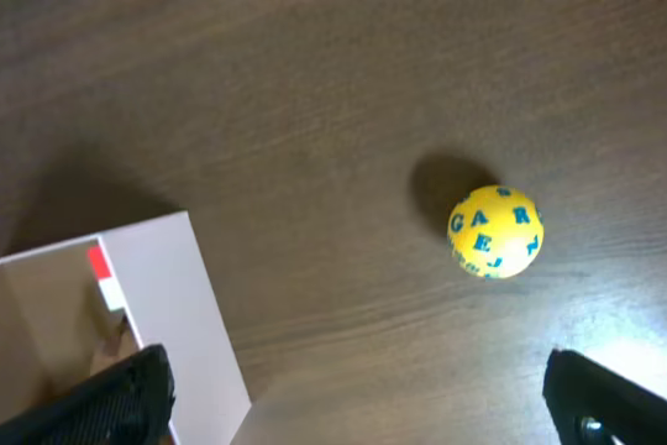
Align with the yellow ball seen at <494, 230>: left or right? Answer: right
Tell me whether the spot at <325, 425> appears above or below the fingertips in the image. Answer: below
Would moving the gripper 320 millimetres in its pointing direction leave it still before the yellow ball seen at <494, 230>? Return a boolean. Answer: false
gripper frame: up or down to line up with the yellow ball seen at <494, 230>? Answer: down
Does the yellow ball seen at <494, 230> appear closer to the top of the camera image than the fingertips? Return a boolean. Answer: true
